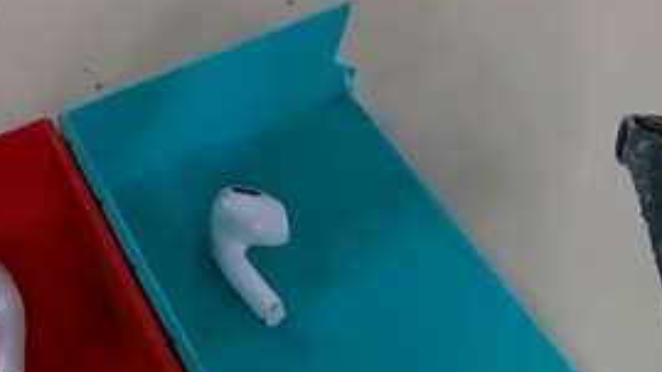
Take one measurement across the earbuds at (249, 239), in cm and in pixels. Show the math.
Actual size ≈ 2.5 cm
Opposite edges: (249, 188), (249, 309)
Size in pixels = 309 − 188 = 121 px
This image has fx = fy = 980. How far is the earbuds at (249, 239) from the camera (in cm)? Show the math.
Depth = focal length × actual size / size in pixels = 980 × 2.5 / 121 = 20.2 cm
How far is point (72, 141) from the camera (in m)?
0.20
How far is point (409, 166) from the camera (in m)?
0.23
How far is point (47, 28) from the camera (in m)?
0.27
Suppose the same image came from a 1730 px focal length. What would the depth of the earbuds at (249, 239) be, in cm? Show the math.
Depth = focal length × actual size / size in pixels = 1730 × 2.5 / 121 = 35.7 cm
